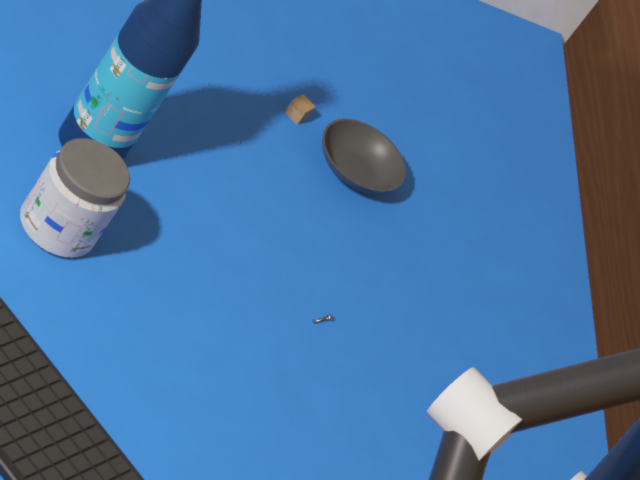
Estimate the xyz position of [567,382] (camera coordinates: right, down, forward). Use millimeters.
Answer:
(219, 126, 2310)

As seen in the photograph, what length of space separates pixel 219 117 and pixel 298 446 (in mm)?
452

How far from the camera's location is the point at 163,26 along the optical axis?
2637 millimetres

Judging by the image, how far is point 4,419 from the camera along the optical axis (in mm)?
2456

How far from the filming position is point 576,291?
3.03 meters

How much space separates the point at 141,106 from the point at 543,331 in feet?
1.84

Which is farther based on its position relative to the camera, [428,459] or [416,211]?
[416,211]

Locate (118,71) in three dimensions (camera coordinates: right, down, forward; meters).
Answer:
(-0.207, -0.173, 2.679)

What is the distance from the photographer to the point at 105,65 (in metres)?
2.70

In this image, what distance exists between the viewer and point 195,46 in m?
2.67

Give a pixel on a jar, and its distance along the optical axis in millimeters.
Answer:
(75, 197), 2599 millimeters

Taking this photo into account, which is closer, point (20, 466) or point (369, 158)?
point (20, 466)

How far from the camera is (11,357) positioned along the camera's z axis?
2.51m

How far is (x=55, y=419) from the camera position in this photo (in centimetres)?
249.1

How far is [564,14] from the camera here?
3.34m

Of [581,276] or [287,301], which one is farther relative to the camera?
[581,276]

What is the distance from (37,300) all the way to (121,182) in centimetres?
14.5

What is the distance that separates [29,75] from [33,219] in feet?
0.78
